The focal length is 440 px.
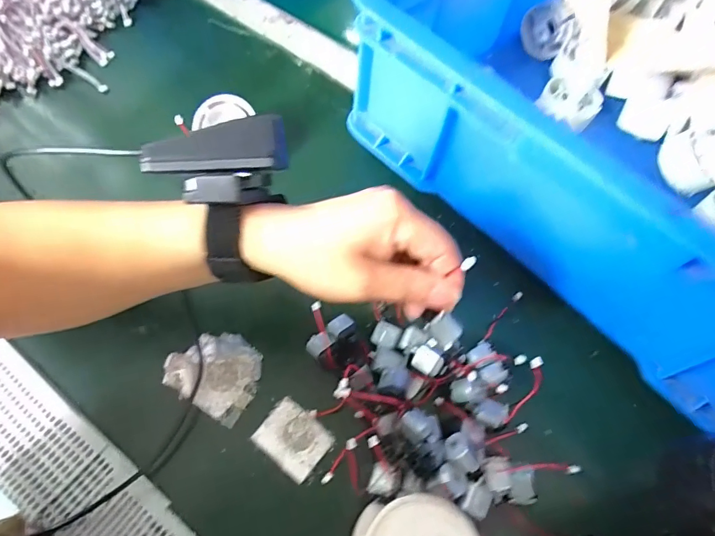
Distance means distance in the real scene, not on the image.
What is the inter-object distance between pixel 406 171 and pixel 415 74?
0.086 metres

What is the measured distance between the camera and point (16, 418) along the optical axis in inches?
11.65

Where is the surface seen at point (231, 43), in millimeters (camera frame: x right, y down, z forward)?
(-137, -243, 476)

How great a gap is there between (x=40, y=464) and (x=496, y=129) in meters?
0.363

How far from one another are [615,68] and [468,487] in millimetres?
402

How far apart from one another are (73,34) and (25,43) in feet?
0.146

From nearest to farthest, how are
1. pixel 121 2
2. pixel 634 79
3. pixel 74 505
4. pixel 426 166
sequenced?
pixel 74 505 → pixel 426 166 → pixel 634 79 → pixel 121 2

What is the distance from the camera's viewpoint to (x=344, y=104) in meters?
0.422

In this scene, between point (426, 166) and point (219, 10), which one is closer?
point (426, 166)

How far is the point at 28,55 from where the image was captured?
0.422 meters

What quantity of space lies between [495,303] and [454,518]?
0.583 feet

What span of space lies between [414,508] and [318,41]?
0.455 m

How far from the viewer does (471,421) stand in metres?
0.301

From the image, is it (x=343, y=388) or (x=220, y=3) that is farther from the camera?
(x=220, y=3)

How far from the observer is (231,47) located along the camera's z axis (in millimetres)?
475

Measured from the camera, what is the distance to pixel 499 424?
0.302 m

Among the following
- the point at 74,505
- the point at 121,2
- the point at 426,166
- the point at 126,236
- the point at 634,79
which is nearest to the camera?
the point at 126,236

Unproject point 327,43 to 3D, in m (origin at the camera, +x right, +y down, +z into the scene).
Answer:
(-0.033, -0.247, 0.484)

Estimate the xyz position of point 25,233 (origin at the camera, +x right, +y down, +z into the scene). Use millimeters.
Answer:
(-188, -20, 249)

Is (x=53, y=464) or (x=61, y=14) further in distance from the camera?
(x=61, y=14)

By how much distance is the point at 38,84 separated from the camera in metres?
0.423

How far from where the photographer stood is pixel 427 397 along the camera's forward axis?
1.020 feet

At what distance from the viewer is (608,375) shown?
0.333 metres
